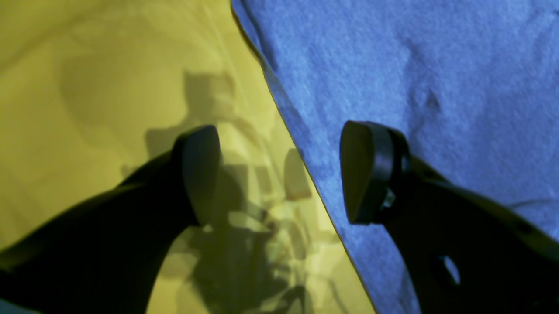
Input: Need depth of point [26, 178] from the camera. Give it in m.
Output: 0.212 m
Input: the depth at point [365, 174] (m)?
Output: 0.081 m
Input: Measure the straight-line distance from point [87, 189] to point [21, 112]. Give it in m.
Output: 0.093 m
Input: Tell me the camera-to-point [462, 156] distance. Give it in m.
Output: 0.204 m
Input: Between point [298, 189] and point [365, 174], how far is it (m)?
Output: 0.134 m
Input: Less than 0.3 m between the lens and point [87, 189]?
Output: yes
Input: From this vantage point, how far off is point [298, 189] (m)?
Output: 0.212 m
